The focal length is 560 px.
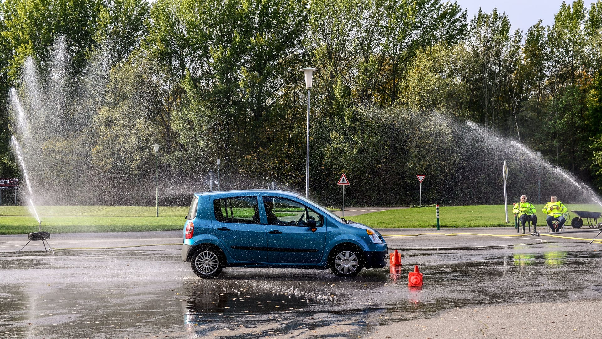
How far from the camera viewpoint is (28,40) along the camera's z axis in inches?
2245

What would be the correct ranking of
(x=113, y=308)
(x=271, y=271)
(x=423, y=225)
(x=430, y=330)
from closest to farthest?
(x=430, y=330) < (x=113, y=308) < (x=271, y=271) < (x=423, y=225)

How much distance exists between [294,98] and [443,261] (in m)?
42.2

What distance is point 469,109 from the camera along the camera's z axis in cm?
5444

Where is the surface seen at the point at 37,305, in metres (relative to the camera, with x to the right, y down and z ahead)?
(-4.23, 2.17, 9.00)

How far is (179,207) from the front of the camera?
49.6 meters

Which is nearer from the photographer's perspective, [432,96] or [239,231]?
[239,231]

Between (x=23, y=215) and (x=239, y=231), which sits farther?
(x=23, y=215)

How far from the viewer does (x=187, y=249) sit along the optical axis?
11.5m

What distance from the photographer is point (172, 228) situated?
26.7 metres

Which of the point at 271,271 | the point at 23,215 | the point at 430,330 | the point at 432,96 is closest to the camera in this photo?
the point at 430,330

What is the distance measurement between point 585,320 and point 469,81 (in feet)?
161

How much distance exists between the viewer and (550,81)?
190 feet

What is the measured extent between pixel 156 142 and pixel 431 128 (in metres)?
25.7

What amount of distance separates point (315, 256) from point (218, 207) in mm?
2238

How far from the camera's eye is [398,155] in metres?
53.5

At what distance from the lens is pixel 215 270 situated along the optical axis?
1149 centimetres

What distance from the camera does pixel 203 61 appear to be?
5591cm

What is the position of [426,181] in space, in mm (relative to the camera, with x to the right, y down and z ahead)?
(11749, 1129, 52562)

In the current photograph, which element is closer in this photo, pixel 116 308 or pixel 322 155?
pixel 116 308

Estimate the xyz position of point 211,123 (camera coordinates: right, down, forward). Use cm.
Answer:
(-823, -427, 5184)

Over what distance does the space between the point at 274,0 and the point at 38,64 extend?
80.3 feet

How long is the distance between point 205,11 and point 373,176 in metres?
22.7
